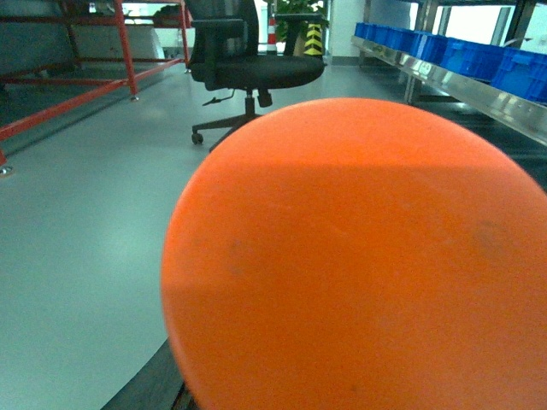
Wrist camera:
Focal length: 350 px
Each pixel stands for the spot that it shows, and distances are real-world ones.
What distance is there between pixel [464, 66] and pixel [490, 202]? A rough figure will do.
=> 1.92 metres
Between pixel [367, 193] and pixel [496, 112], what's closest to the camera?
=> pixel [367, 193]
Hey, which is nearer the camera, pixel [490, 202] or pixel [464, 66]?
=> pixel [490, 202]
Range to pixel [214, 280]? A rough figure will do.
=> 0.06 metres
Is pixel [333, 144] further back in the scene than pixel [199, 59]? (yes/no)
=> no
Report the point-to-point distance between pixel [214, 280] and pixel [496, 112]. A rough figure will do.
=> 1.60 metres
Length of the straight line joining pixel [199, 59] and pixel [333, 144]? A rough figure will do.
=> 1.67 metres
